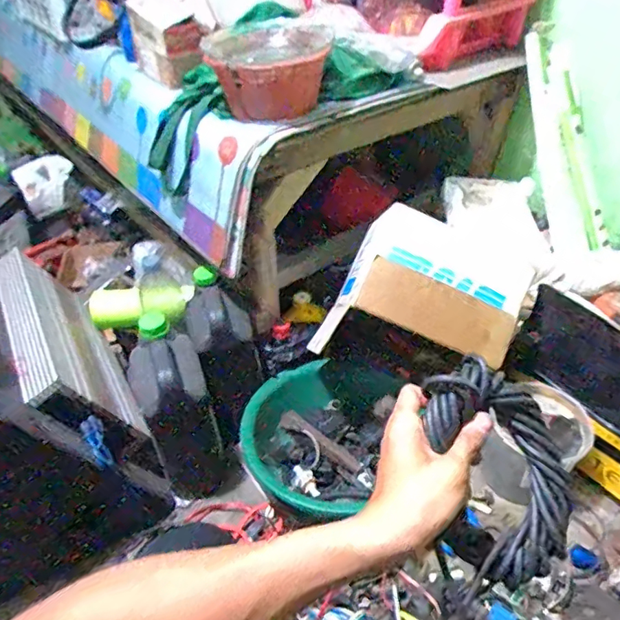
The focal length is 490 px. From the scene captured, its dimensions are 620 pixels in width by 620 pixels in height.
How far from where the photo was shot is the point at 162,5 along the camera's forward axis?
0.913m

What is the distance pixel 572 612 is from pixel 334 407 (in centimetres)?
50.6

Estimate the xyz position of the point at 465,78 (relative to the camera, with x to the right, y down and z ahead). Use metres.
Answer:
(0.292, -0.434, 0.918)

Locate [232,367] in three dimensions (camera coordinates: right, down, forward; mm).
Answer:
(-147, 109, 927)

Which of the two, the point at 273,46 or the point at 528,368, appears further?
the point at 528,368

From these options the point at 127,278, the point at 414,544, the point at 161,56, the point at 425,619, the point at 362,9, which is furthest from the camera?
the point at 127,278

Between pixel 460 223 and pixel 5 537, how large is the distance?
1027mm

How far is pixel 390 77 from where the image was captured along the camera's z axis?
2.774ft

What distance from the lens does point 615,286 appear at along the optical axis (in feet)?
3.116

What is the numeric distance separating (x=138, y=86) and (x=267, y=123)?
15.07 inches

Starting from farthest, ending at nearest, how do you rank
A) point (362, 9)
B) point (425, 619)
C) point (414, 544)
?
point (362, 9) > point (425, 619) > point (414, 544)

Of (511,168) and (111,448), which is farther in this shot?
(511,168)

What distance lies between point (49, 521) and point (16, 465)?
0.134 m

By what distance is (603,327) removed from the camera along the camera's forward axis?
34.46 inches

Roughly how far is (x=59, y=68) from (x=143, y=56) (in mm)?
366

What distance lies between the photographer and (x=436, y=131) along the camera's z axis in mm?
983

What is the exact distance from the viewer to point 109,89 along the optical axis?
3.523 ft

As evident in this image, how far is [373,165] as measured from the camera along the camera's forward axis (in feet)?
3.143

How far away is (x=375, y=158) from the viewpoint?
3.104 feet

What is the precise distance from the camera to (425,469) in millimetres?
354

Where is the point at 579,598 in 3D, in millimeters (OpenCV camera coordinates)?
(430, 461, 781)

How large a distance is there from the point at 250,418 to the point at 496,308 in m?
0.485

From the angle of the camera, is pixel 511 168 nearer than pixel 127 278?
Yes
